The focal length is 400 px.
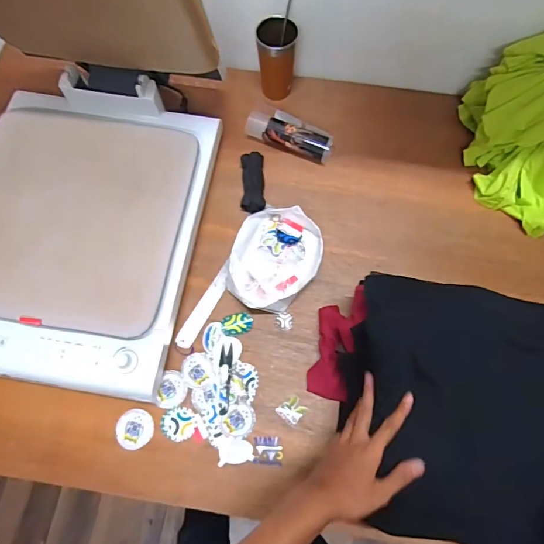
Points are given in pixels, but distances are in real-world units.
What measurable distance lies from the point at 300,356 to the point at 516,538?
39.0 centimetres

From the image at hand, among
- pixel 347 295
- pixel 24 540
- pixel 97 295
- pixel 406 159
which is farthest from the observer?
pixel 24 540

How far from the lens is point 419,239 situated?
0.771m

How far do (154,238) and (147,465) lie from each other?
0.383 m

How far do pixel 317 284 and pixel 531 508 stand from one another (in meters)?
0.445

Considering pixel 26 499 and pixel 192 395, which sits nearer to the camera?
pixel 192 395

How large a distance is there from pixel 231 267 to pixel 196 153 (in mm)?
227

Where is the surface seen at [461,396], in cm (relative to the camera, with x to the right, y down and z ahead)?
(28.4, 18.7, 59.2)

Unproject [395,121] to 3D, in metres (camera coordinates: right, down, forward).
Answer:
(0.283, -0.344, 0.908)

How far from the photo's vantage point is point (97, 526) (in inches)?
51.48

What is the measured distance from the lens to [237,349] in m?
0.712

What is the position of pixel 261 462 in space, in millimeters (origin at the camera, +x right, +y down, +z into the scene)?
(-17, 318, 658)

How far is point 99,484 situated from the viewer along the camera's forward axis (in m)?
0.651

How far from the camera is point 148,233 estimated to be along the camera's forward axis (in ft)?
2.296

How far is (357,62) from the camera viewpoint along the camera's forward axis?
911 millimetres

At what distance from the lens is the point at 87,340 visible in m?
0.651

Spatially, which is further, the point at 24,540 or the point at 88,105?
the point at 24,540

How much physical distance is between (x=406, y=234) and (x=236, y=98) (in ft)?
1.609

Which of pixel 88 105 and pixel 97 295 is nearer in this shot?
pixel 97 295

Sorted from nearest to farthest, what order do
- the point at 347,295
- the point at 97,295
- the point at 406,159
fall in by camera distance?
the point at 97,295, the point at 347,295, the point at 406,159

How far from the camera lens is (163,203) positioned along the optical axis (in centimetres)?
71.6

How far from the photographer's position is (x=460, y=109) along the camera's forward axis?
87.1 cm

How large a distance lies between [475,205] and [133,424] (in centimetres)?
76.4
